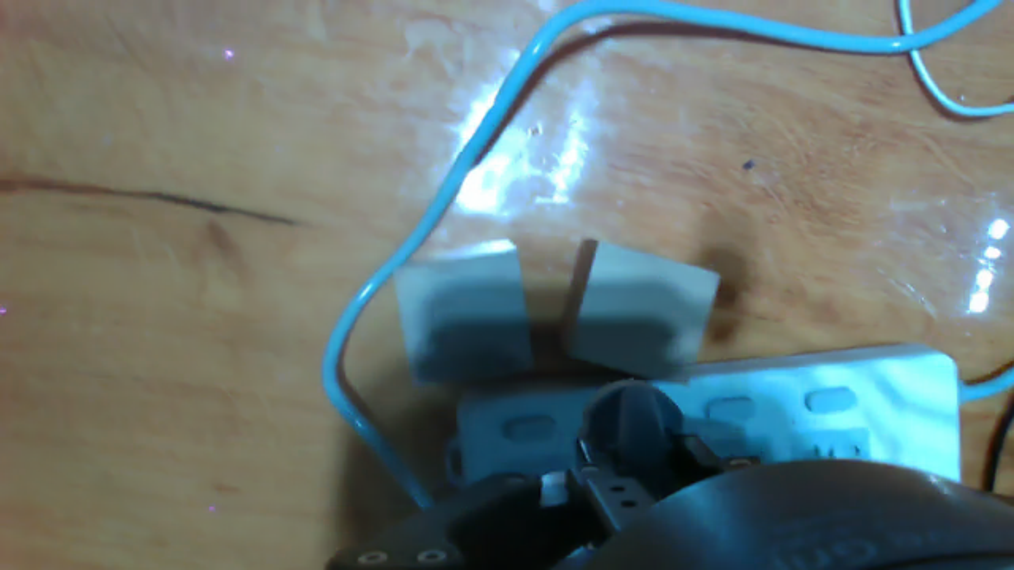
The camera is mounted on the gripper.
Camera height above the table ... 0.324 metres
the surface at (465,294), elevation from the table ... 0.050 metres
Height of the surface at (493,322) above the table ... 0.050 metres
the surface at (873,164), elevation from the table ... 0.000 metres
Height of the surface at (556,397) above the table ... 0.029 metres
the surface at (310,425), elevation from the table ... 0.000 metres
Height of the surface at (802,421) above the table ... 0.032 metres
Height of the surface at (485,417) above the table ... 0.028 metres
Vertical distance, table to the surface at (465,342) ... 0.050 metres
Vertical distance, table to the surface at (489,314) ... 0.050 metres
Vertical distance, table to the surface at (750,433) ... 0.031 metres
